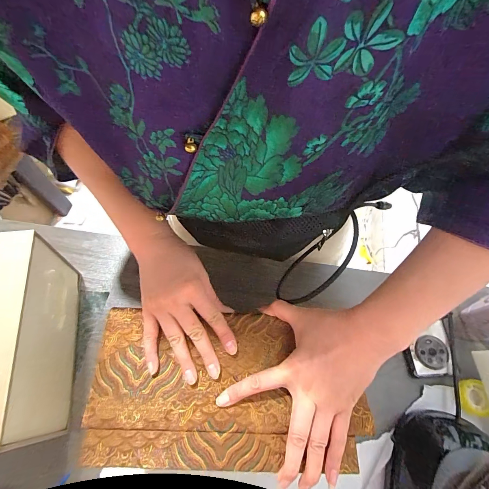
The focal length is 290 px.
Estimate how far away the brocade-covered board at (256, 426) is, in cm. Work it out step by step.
Edge pixels: (86, 403), (372, 415)
Actual size ≈ 30.6 cm
Size in the image = √((372 - 86)² + (415 - 403)²) = 286 px
Depth = focal length × actual size / size in the image = 290 × 30.6 / 286 = 31.0 cm
